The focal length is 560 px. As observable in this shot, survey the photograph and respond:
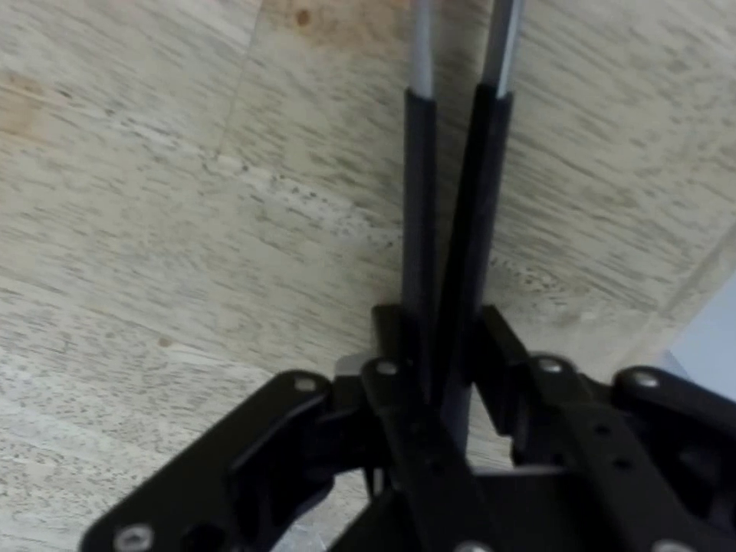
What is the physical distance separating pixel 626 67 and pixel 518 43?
0.093 ft

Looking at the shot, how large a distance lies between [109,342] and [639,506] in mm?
151

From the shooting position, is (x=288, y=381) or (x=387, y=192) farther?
(x=387, y=192)

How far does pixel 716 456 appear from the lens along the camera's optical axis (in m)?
0.107

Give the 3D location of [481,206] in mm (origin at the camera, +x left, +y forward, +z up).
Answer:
(-28, 139, 17)

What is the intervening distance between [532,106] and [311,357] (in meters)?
0.097

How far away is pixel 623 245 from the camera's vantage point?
0.163 metres

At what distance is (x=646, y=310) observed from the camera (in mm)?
174

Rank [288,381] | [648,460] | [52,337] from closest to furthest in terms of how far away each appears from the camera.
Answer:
[648,460] < [288,381] < [52,337]

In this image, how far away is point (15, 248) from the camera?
6.10 inches

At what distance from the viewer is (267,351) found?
0.177 m

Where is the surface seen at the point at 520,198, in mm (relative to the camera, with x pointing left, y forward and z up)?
(-41, 154, 21)

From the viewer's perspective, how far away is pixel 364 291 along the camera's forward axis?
0.167 m

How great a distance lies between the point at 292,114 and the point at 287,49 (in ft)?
0.050

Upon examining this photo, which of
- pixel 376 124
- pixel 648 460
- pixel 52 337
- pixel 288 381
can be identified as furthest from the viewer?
pixel 52 337

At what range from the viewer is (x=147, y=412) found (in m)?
0.188

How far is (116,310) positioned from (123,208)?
3.4 cm

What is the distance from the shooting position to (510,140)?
0.146 m

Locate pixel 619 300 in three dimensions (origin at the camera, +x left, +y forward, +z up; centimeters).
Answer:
(-7.4, 17.2, -0.7)

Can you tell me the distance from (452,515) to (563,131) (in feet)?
0.345

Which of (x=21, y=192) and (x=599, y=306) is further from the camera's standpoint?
(x=599, y=306)

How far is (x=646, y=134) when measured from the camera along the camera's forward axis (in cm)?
14.7

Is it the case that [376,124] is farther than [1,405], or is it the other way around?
[1,405]
